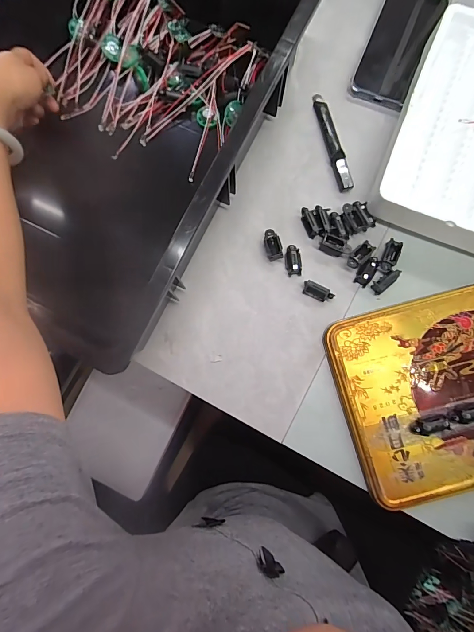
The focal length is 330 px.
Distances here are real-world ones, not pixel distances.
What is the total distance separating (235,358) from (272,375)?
0.147ft

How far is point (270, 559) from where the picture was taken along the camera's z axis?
0.261 m

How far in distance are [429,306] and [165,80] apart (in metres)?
0.404

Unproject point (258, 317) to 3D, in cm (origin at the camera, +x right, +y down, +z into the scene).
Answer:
(2.5, 0.2, 37.9)

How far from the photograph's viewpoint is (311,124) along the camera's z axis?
0.415m

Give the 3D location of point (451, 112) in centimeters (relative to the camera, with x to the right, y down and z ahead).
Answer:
(23.8, -22.6, 37.1)

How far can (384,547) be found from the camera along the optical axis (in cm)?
70.0

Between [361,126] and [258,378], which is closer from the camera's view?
[258,378]

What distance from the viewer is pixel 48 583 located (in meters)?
0.151

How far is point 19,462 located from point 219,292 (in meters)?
0.250

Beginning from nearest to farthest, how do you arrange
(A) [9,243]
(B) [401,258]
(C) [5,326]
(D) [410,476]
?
(C) [5,326] < (A) [9,243] < (D) [410,476] < (B) [401,258]

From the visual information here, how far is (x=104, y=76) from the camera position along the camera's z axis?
16.19 inches

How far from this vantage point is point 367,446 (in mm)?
338

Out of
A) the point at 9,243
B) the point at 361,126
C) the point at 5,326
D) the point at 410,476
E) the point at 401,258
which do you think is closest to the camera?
the point at 5,326

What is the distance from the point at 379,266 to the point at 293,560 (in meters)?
0.300

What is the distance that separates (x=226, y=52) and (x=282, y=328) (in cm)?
33.7

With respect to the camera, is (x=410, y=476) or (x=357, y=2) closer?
(x=410, y=476)

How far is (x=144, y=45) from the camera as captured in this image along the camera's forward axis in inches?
15.41

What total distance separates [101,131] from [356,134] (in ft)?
1.032

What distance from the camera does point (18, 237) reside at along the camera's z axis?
0.281m

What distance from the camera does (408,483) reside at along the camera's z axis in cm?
33.1

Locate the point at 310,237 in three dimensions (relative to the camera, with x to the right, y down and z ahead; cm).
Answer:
(8.6, -9.1, 39.1)

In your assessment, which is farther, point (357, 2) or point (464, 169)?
point (357, 2)
